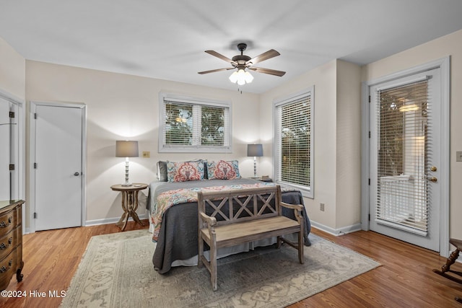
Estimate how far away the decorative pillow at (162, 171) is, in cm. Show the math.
Endpoints: (161, 160), (161, 181)
Actual size ≈ 37.2 cm
Size in the image = 181 - 160 = 21 px
Focal length ≈ 220 px
Depth = focal length · actual size / size in the image = 220 · 37.2 / 21 = 389.7 cm
